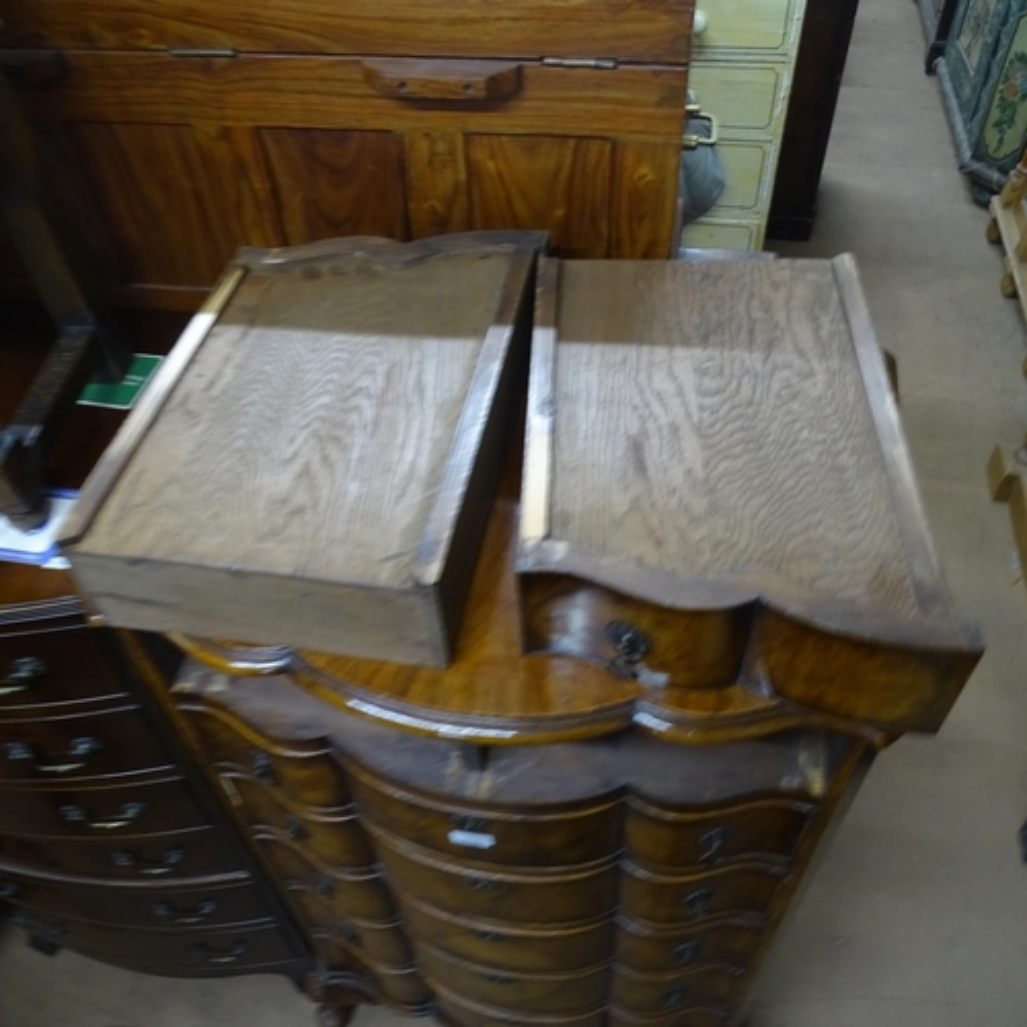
From this vantage point, how far off is the metal drawer handle seen at column 103, row 824? Use a full sentence. Answer: The metal drawer handle seen at column 103, row 824 is at a depth of 5.4 feet.
Please tell me how long the metal drawer handle seen at column 103, row 824 is. Use a full sentence. Answer: The estimate for the length of the metal drawer handle seen at column 103, row 824 is 0.3 feet.
